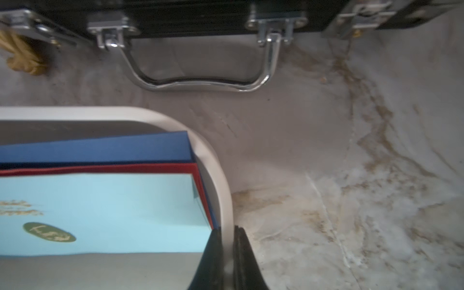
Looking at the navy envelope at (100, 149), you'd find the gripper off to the right in this shot.
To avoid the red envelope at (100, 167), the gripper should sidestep right.
